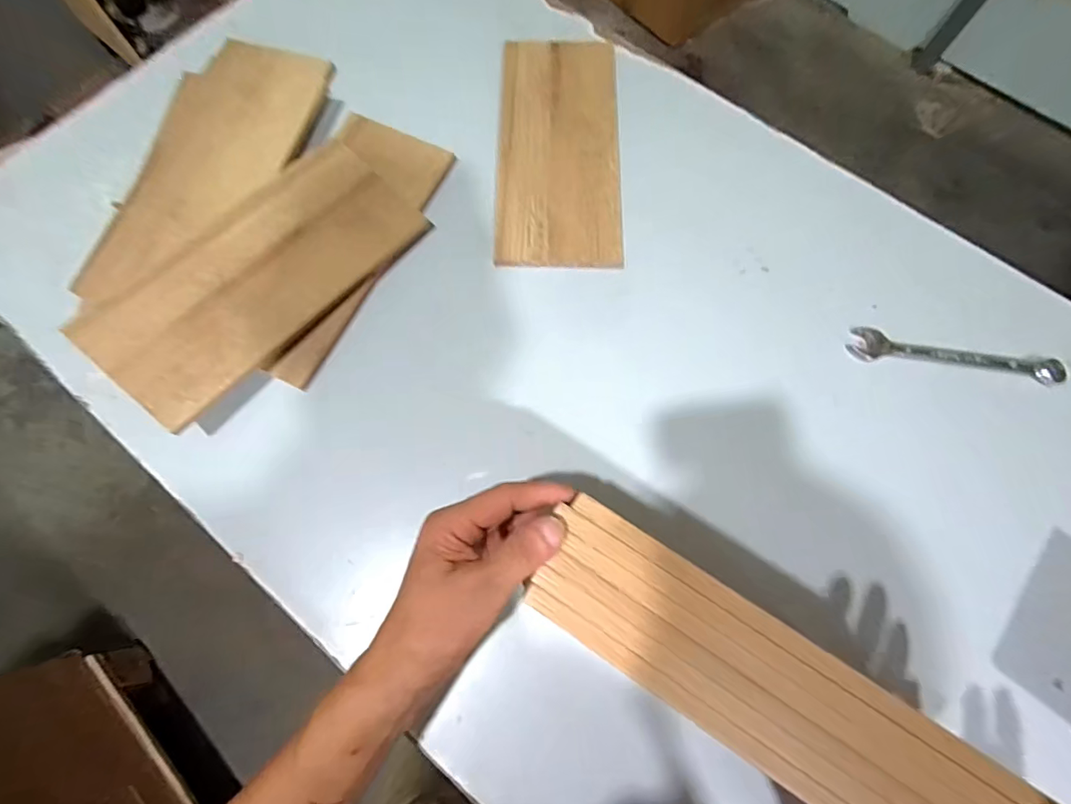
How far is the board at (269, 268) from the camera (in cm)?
45.3
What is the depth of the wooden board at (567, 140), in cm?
52.8
